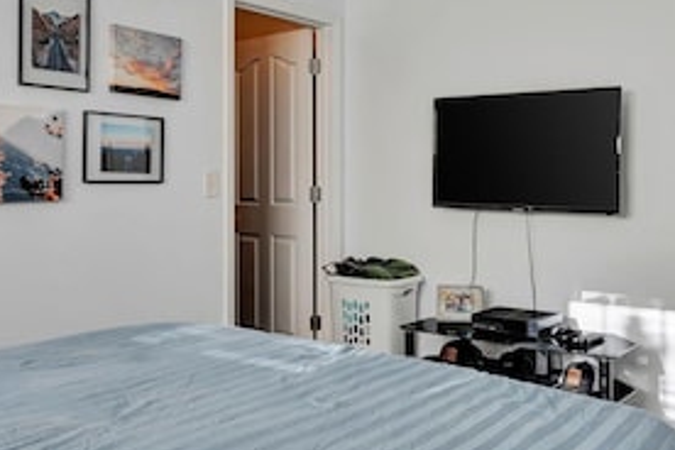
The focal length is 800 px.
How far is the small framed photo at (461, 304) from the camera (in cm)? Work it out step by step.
Edge pixels: (435, 302), (487, 302)
Actual size ≈ 26.1 cm
Size in the image = 487 − 435 = 52 px
Depth = focal length × actual size / size in the image = 800 × 26.1 / 52 = 401.5 cm
